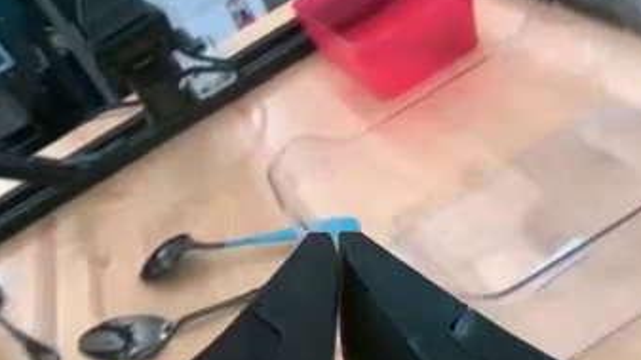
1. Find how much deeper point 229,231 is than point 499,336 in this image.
~17.9 in.
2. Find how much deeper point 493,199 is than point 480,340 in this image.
~14.4 in.
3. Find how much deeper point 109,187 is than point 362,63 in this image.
~4.5 in.
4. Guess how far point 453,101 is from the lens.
~21.0 in.
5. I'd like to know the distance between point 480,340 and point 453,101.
~19.0 in.
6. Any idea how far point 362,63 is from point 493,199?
~7.3 in.
